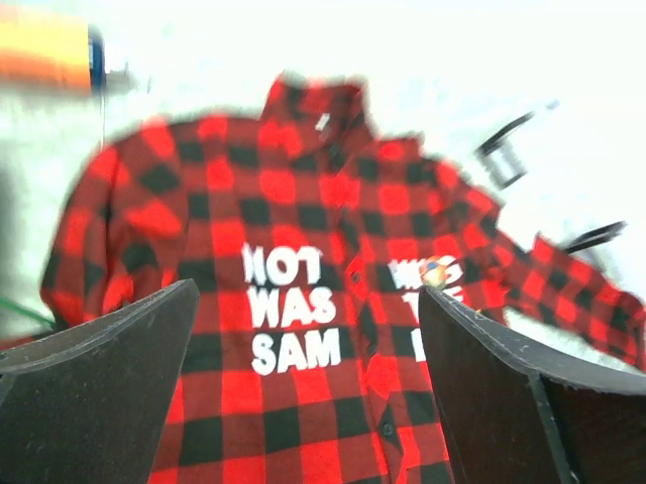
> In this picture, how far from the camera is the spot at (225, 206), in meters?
Somewhere near 0.430 m.
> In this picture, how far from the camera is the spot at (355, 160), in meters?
Somewhere near 0.528 m.
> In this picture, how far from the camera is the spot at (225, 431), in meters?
Somewhere near 0.354 m.
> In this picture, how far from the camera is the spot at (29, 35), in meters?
Somewhere near 0.360 m.
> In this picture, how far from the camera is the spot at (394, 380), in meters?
Somewhere near 0.440 m.
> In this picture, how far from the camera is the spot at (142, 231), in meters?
Somewhere near 0.378 m.
